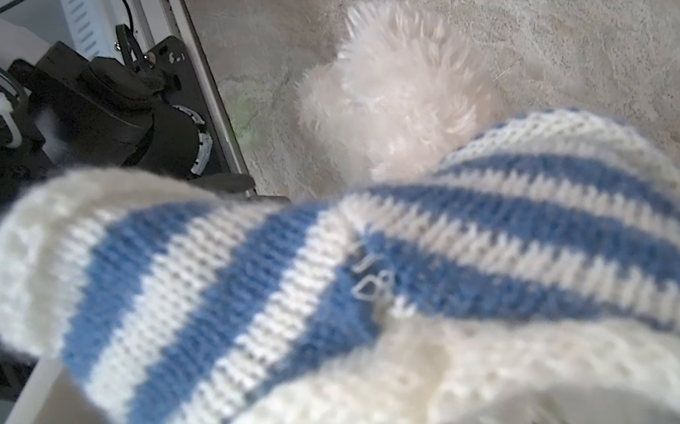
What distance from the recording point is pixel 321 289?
0.063 meters

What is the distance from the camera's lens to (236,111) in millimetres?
443

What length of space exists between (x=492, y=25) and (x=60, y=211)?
0.350 m

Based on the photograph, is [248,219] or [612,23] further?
[612,23]

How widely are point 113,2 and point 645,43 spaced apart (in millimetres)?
496

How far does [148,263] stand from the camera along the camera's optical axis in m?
0.065

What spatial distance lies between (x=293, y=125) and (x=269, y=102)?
0.033m

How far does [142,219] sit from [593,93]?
0.333 metres

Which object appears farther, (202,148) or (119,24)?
(119,24)

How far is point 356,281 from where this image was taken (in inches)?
2.56

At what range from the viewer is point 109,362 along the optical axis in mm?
66

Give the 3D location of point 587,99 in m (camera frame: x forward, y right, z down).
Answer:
(0.310, 0.184, -0.078)

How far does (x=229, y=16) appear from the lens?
0.457m

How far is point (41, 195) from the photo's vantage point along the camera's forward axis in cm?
6.9

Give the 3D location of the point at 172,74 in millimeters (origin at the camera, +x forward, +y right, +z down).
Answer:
(462, -151, -118)

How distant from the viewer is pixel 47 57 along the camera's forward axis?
0.325m

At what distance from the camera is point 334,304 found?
2.46 inches

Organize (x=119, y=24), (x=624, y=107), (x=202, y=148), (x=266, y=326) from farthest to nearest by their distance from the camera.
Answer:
(x=119, y=24)
(x=202, y=148)
(x=624, y=107)
(x=266, y=326)

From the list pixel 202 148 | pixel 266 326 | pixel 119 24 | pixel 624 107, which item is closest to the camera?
pixel 266 326

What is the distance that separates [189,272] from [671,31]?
364mm

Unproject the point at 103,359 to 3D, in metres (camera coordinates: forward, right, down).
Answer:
(0.066, -0.031, 0.019)

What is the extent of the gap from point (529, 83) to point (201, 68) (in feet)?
0.997

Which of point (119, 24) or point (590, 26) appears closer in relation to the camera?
point (590, 26)
